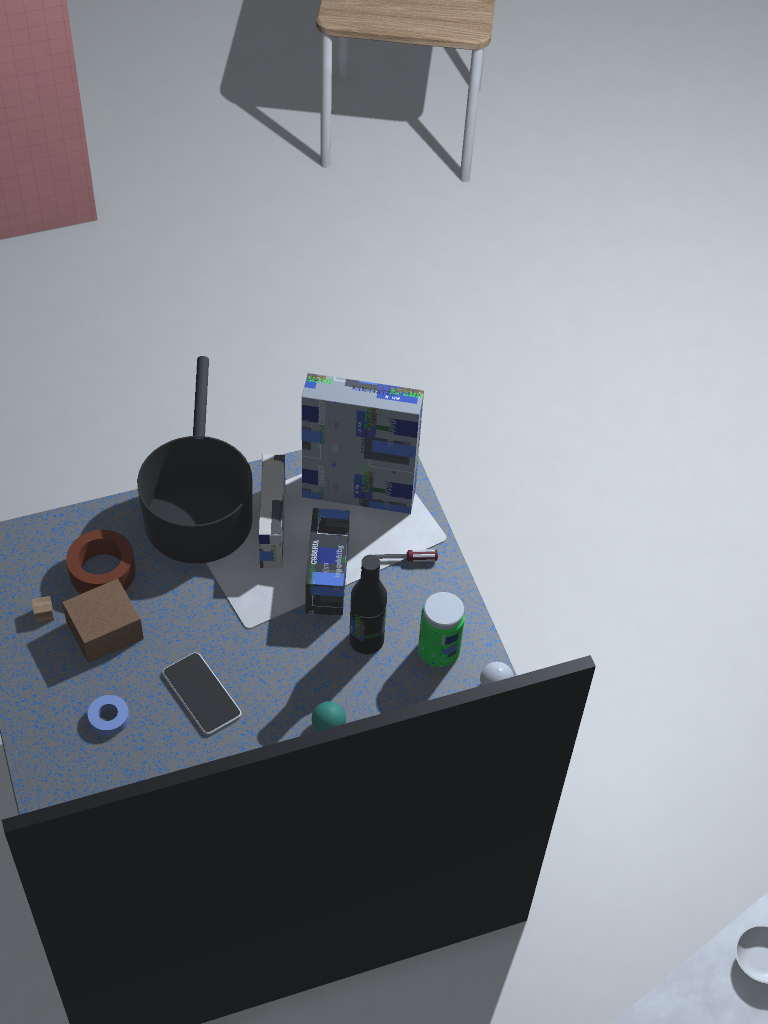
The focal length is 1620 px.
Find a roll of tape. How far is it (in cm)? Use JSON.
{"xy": [108, 705], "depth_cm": 267.3}
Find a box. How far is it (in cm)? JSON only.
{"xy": [360, 442], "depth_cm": 280.5}
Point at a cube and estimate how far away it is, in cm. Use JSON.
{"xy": [43, 609], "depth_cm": 276.0}
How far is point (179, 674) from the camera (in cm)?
271.9
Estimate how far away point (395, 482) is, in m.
2.878
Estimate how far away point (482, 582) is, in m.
3.602
